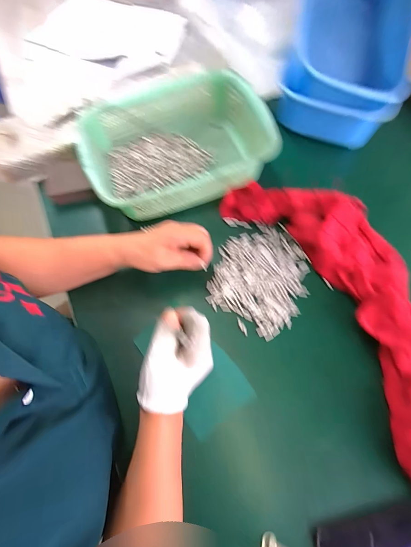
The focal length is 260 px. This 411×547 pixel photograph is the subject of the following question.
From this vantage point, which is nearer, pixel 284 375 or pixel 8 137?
pixel 284 375

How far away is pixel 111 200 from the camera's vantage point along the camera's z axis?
0.41m

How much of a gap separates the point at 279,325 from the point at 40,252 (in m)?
0.35

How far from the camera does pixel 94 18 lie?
74.1cm

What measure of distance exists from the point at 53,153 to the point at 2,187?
135.1cm

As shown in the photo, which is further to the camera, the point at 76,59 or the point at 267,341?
the point at 76,59

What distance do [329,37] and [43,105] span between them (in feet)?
2.30

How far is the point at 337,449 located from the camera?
29.6cm

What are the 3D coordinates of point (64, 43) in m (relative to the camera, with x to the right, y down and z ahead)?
(-0.309, -0.483, 0.689)

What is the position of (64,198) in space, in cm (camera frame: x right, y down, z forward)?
(-24.3, -11.6, 48.7)

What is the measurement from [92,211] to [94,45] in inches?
16.47

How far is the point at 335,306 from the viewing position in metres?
0.41

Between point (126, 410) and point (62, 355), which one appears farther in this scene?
point (126, 410)

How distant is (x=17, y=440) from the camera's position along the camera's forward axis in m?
0.16

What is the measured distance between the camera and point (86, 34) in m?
0.70

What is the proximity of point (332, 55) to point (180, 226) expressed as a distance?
63.3cm

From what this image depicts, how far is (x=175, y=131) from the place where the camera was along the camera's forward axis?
0.57 metres

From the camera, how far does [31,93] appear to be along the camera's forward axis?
0.76m

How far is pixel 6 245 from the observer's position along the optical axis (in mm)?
359

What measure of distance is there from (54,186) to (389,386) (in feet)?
2.11

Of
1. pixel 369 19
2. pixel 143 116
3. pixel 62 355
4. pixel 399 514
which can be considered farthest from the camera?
pixel 369 19

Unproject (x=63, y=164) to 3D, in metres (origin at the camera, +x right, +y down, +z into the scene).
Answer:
(-0.255, -0.180, 0.518)

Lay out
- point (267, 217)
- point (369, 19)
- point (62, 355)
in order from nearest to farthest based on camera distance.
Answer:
point (62, 355), point (267, 217), point (369, 19)
